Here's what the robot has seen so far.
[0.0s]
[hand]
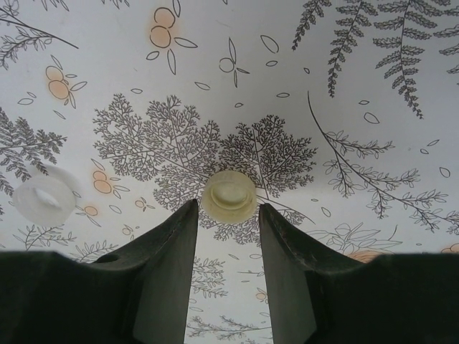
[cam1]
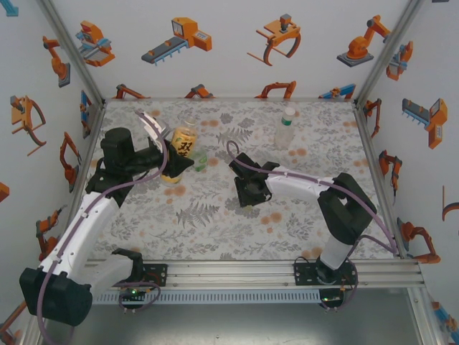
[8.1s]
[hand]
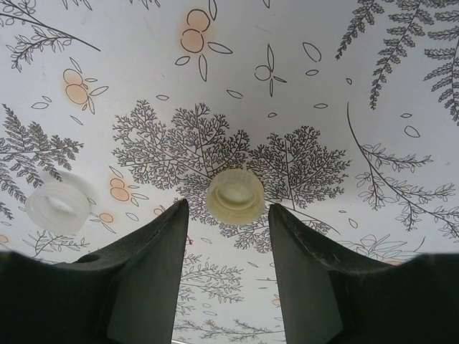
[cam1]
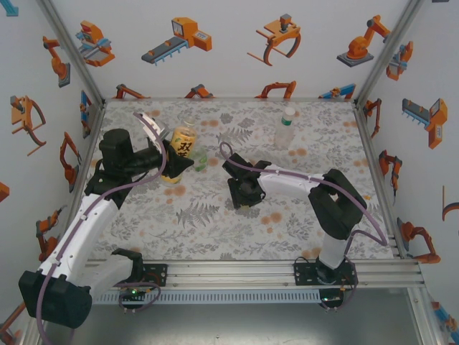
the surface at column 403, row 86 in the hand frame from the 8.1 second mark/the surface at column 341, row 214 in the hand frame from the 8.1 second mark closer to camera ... The surface at column 403, row 86 in the hand frame from the 8.1 second mark
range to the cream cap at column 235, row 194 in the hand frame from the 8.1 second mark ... 14 cm
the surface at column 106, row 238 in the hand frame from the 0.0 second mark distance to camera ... 20 cm
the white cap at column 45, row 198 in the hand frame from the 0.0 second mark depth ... 17 cm
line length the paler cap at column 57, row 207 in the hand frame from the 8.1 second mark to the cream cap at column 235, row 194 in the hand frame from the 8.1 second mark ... 11 cm
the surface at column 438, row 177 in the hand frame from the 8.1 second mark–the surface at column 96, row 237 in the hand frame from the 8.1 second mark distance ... 20 cm
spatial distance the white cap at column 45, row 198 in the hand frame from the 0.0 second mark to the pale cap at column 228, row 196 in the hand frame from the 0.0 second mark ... 11 cm
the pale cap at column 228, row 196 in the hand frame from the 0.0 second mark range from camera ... 16 cm
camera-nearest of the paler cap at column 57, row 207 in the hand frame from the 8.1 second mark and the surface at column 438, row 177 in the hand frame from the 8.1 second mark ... The surface at column 438, row 177 in the hand frame from the 8.1 second mark
